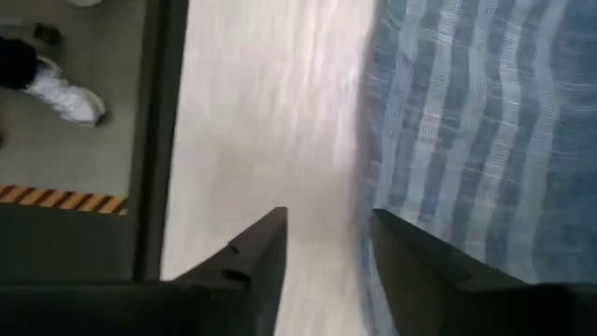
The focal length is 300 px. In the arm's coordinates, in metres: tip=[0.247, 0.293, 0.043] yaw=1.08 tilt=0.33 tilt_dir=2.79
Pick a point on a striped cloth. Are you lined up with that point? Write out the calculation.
Striped cloth: at (483, 70)
Spot straight below the gripper: (324, 206)
Offset right in the picture ≈ 0.074 m
Offset up in the picture ≈ 0.063 m
Picture right, in the arm's axes = (cos(yaw), sin(yaw)) = (cos(1.08), sin(1.08)) = (0.471, 0.882)
Picture up, in the arm's axes = (-sin(yaw), cos(yaw)) = (-0.882, 0.471)
Move = offset right * picture right + offset up * picture up = 0.074 * (0.471, 0.882) + 0.063 * (-0.882, 0.471) = (-0.021, 0.095) m
Goal = tip + move = (0.247, 0.293) + (-0.021, 0.095) = (0.226, 0.388) m
Length of the move = sqrt((-0.021)^2 + 0.095^2) = 0.097 m
Lined up (within 0.02 m)? 0.097 >= 0.02, so no
